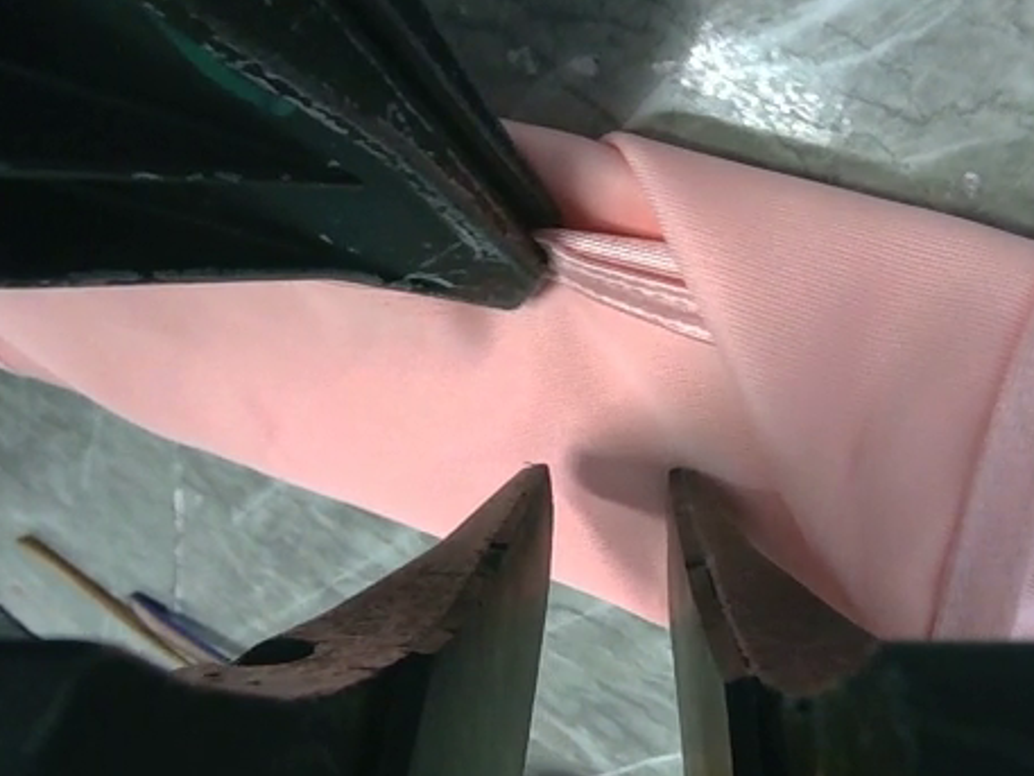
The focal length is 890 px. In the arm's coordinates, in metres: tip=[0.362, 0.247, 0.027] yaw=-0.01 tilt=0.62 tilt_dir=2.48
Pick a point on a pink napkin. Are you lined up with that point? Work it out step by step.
Pink napkin: pixel (985, 437)
Spot straight below the gripper: (615, 481)
Error right in the image: about 0.058 m
Error up in the image: about 0.034 m
Image right, in the arm's axes = (cos(yaw), sin(yaw)) = (cos(-0.01), sin(-0.01)) = (1.000, -0.010)
Image up, in the arm's axes = (-sin(yaw), cos(yaw)) = (0.010, 1.000)
Move = error right * image right + error up * image up = 0.058 * (1.000, -0.010) + 0.034 * (0.010, 1.000) = (0.058, 0.033) m
Target = tip + move = (0.362, 0.247) + (0.058, 0.033) = (0.420, 0.280) m
Distance to move = sqrt(0.058^2 + 0.033^2) = 0.067 m
Lined up (within 0.02 m)? 0.067 >= 0.02, so no
